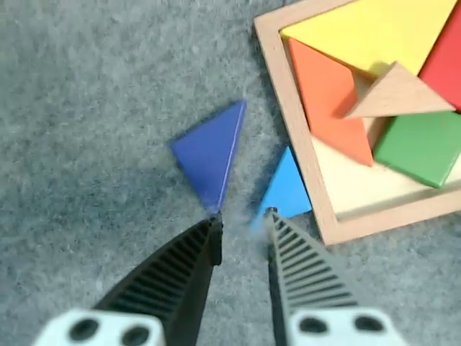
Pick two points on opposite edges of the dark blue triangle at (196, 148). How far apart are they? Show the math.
Actual size ≈ 3.4 cm
Edge pixels: (171, 142), (233, 157)
Size in pixels = √((233 - 171)² + (157 - 142)²) = 64 px
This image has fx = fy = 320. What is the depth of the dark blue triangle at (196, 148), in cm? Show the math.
Depth = focal length × actual size / size in pixels = 320 × 3.4 / 64 = 17.0 cm
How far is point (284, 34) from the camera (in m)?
0.16
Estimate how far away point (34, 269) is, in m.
0.20
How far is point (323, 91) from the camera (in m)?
0.16
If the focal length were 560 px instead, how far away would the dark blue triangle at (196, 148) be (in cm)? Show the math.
Depth = focal length × actual size / size in pixels = 560 × 3.4 / 64 = 29.8 cm
